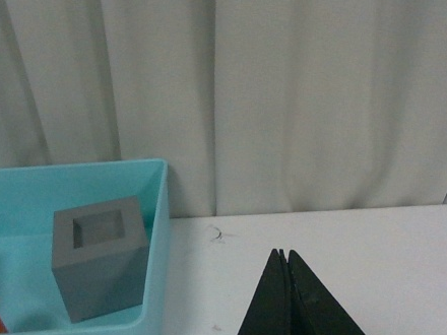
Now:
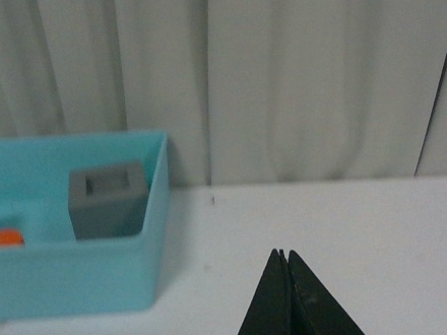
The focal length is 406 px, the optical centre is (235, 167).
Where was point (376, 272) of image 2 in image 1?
[415, 331]
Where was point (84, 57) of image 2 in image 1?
[68, 77]
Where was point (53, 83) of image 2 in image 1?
[32, 106]
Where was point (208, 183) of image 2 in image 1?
[214, 214]
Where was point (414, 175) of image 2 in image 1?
[444, 202]
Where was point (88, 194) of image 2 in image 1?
[76, 245]
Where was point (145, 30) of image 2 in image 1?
[140, 46]
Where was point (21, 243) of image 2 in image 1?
out of view
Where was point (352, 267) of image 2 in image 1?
[386, 324]
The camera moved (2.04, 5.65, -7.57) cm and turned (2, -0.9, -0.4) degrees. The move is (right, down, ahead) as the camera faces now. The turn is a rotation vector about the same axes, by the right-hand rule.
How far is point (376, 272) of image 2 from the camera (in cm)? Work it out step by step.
Same point in image 1: (415, 331)
Lens distortion: small
Without the rotation = (415, 331) rotated by (-2, 0.9, 0.4) degrees = (424, 350)
Disparity in y = 350 - 272 = 78 px
Pixels from centre = 350 - 167 = 183 px
Depth = (focal length * move down - pixels from centre * move ahead) / disparity = (406 * 5.65 - 183 * (-7.57)) / 78 = (2293.9 - (-1385.31)) / 78 = 3679.21 / 78 = 47.2 cm
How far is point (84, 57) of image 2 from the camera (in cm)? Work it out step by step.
Same point in image 1: (68, 77)
Lens distortion: small
Without the rotation = (68, 77) rotated by (-2, 0.9, 0.4) degrees = (77, 91)
Disparity in y = 91 - 57 = 34 px
Pixels from centre = 91 - 167 = -76 px
Depth = (focal length * move down - pixels from centre * move ahead) / disparity = (406 * 5.65 - (-76) * (-7.57)) / 34 = (2293.9 - 575.32) / 34 = 1718.58 / 34 = 50.5 cm
